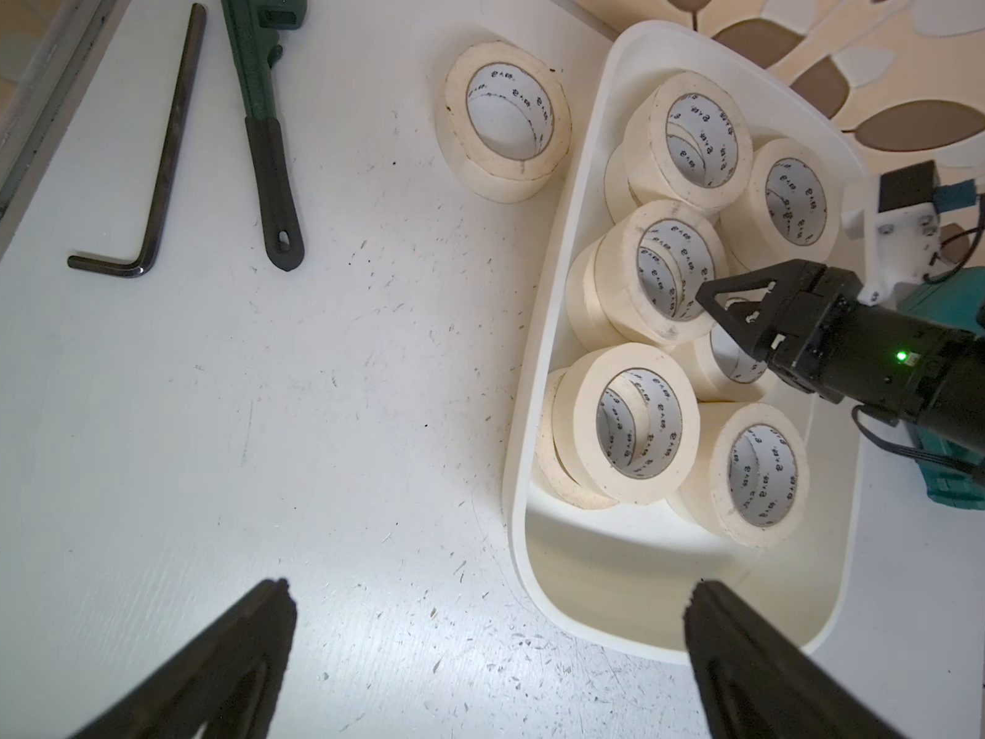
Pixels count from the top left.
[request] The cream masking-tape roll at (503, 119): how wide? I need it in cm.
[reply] Measured across, the cream masking-tape roll at (503, 119) comes to 11.2 cm.
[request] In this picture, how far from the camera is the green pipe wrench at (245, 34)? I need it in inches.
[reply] The depth of the green pipe wrench at (245, 34) is 12.1 in.
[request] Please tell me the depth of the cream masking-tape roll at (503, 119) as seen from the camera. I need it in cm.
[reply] Relative to the camera, the cream masking-tape roll at (503, 119) sits at a depth of 38.7 cm.
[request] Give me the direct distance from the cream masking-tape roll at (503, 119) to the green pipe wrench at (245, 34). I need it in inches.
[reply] Taking depth into account, the cream masking-tape roll at (503, 119) and the green pipe wrench at (245, 34) are 8.3 in apart.
